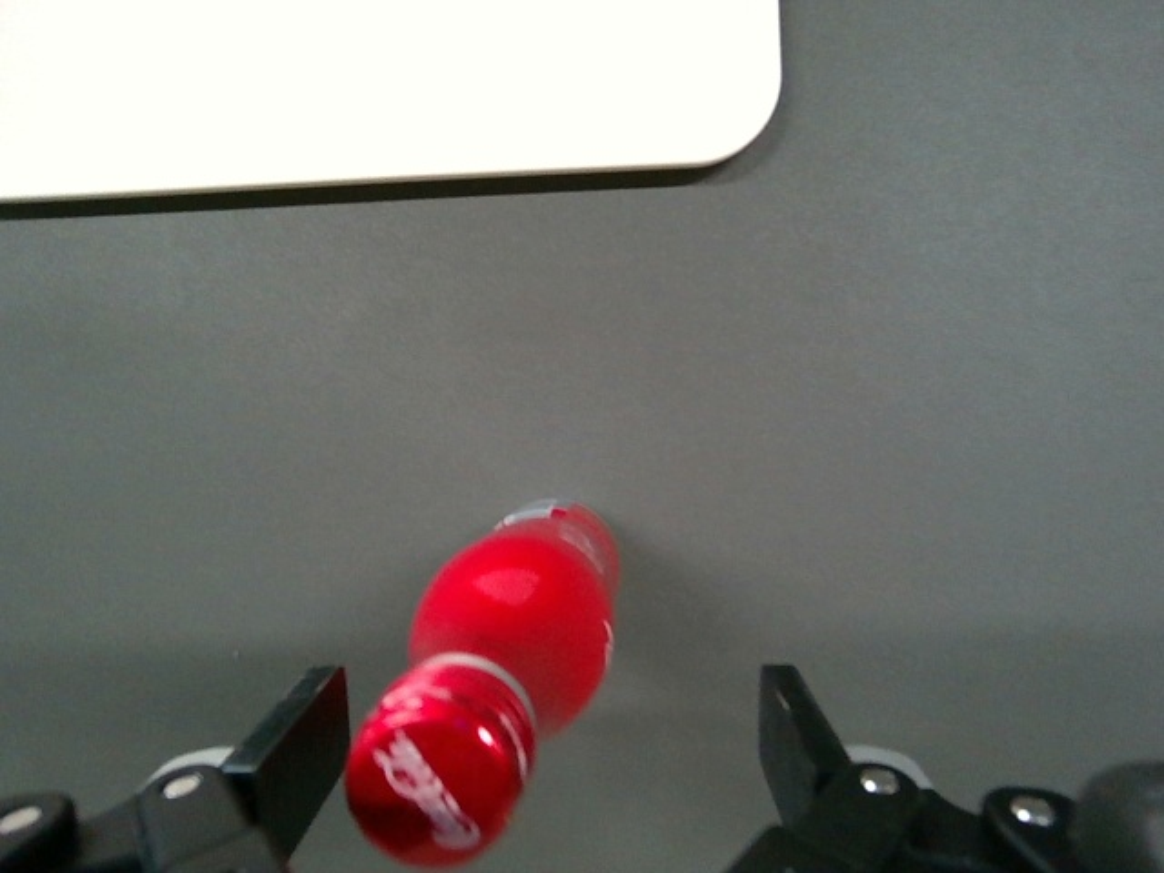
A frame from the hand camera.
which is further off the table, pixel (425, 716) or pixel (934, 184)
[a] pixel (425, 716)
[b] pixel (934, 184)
a
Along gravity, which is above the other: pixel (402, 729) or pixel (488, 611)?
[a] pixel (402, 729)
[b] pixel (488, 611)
a
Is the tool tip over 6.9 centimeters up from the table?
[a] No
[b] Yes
b
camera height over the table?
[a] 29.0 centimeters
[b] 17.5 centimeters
a
